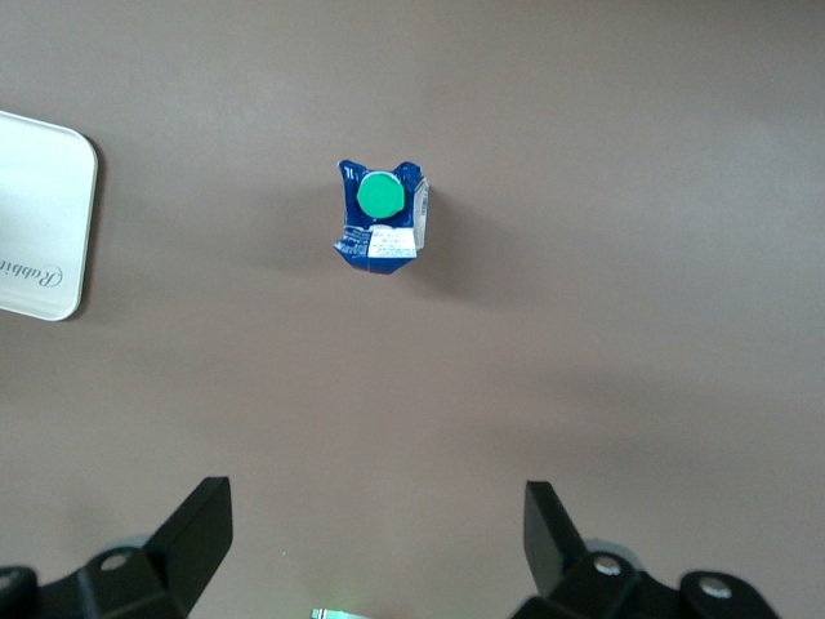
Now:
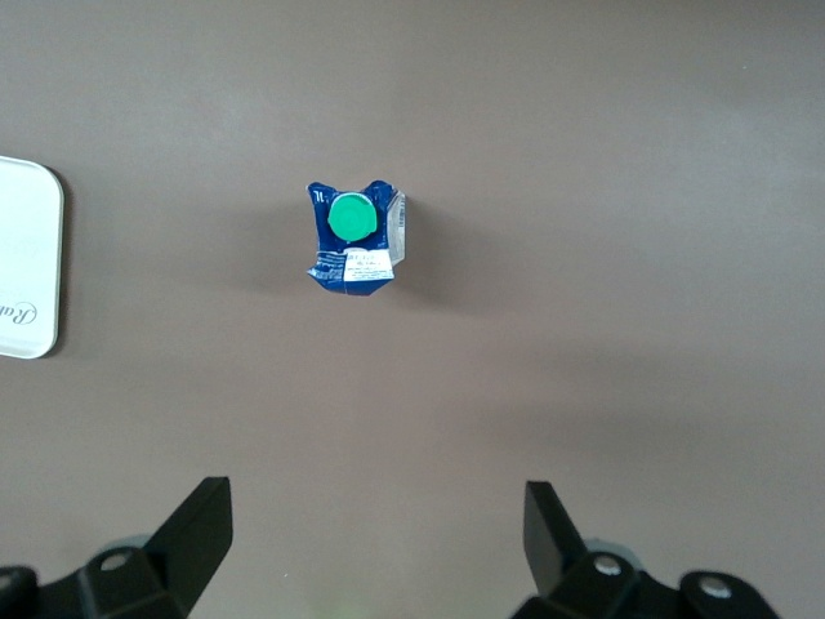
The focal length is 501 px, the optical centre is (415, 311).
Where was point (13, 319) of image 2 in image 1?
[39, 281]
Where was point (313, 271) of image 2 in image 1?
[339, 244]
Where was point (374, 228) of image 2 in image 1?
[401, 207]
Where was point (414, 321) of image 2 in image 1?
[429, 309]
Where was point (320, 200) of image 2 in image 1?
[350, 177]
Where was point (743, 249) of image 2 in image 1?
[759, 260]
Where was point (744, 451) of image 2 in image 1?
[748, 462]
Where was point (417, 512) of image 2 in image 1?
[418, 499]
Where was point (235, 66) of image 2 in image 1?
[272, 48]
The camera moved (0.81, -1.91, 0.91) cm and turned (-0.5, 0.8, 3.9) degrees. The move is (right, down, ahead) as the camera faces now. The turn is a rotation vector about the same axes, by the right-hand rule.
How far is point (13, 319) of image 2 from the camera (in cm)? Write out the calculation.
Match in image 1: (39, 281)
Lens distortion: small
Without the rotation = (39, 281) rotated by (0.5, -0.8, -3.9) degrees = (26, 302)
Parallax in y = 302 − 319 = -17 px
Pixels from centre = 302 − 311 = -9 px
Depth = (focal length × move down − pixels from centre × move ahead) / parallax = (501 × (-1.91) − (-9) × 0.91) / (-17) = (-956.91 − (-8.19)) / (-17) = -948.72 / (-17) = 55.8 cm
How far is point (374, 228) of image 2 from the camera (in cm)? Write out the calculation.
Match in image 1: (401, 207)
Lens distortion: small
Without the rotation = (401, 207) rotated by (0.5, -0.8, -3.9) degrees = (387, 204)
Parallax in y = 204 − 228 = -24 px
Pixels from centre = 204 − 311 = -107 px
Depth = (focal length × move down − pixels from centre × move ahead) / parallax = (501 × (-1.91) − (-107) × 0.91) / (-24) = (-956.91 − (-97.37)) / (-24) = -859.54 / (-24) = 35.8 cm
